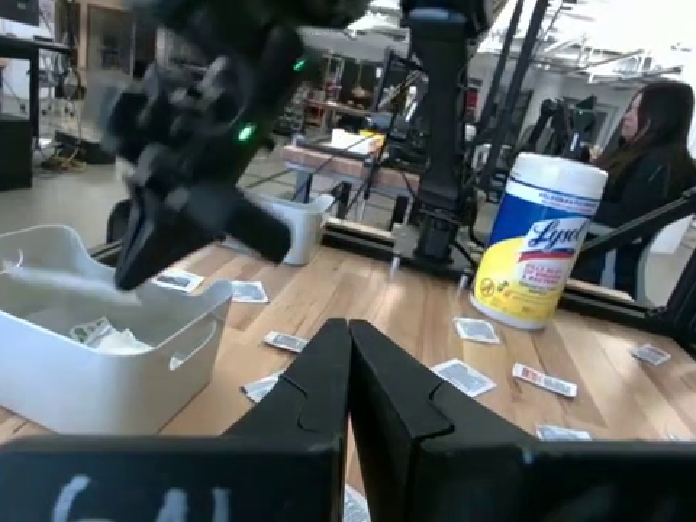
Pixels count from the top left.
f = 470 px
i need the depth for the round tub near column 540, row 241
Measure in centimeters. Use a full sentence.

The camera is separated from the round tub near column 540, row 241 by 60.0 cm.

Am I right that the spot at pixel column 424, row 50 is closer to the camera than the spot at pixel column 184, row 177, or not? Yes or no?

no

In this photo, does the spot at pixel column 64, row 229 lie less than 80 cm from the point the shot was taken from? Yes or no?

yes

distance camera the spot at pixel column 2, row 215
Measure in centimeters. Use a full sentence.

The depth at the spot at pixel column 2, row 215 is 264.2 cm.

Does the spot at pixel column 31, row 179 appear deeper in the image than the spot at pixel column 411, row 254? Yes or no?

yes

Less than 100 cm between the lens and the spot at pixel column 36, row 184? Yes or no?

no

